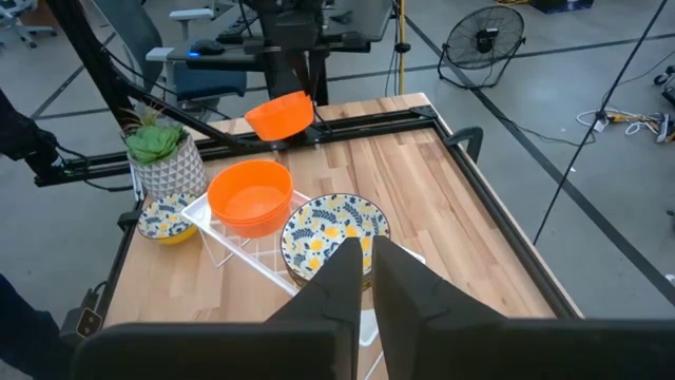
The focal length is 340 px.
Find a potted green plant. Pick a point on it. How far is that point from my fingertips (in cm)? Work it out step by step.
Where the fingertips would meet: pixel (367, 250), depth ≈ 10.9 cm
Potted green plant: pixel (162, 153), depth ≈ 67.4 cm
Forward = object depth − fingertip depth = 67.4 − 10.9 = 56.5 cm
Right of the fingertips ≈ -34.9 cm
Down from the fingertips ≈ -9.5 cm
Straight-line distance = √(forward² + right² + down²) = √(56.5² + (-34.9)² + (-9.5)²) = 67.1 cm
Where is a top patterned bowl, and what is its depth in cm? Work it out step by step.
Pixel: (339, 216)
Edge pixels: (281, 241), (389, 234)
Apparent size = √((389 − 281)² + (241 − 234)²) = 108 px
True size ≈ 12.6 cm
Distance from the camera = focal length × true size / apparent size = 340 × 12.6 / 108 = 39.7 cm
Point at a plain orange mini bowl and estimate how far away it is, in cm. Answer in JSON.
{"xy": [249, 194], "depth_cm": 52.4}
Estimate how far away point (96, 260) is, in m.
1.699
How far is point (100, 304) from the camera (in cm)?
58.0
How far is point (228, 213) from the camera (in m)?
0.496
